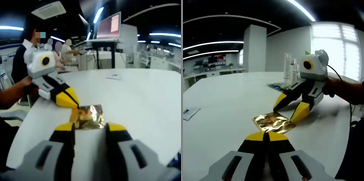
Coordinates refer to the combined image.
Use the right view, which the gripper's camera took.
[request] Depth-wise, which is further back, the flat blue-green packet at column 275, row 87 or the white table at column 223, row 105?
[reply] flat blue-green packet
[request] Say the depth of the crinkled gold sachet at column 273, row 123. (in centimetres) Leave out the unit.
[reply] 14.2
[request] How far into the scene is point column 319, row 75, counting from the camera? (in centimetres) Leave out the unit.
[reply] 17.2
